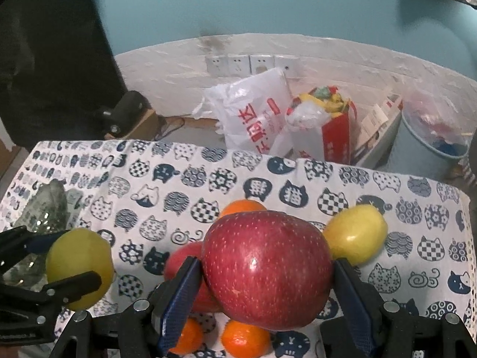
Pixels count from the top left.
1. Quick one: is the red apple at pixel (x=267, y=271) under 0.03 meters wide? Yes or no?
no
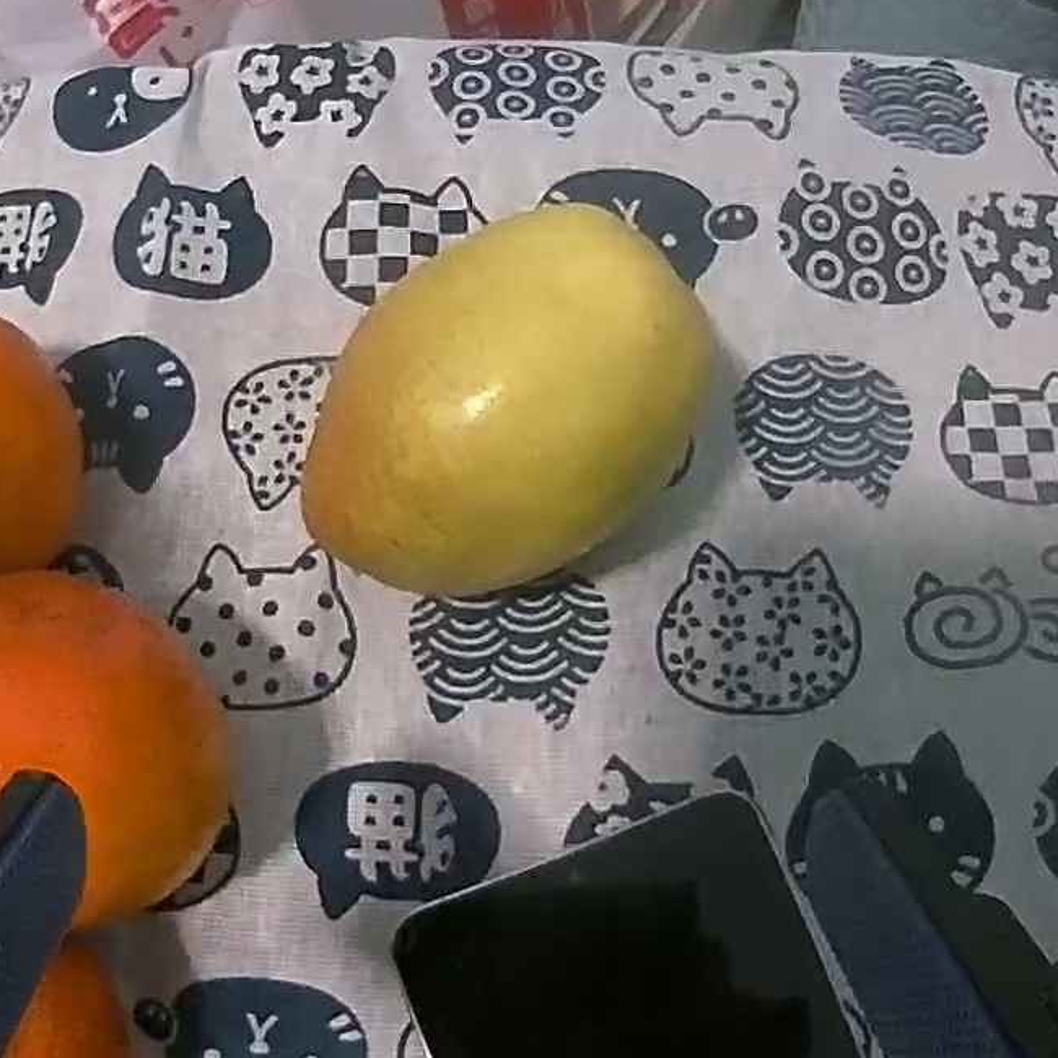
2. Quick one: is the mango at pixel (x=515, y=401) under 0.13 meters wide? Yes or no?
yes
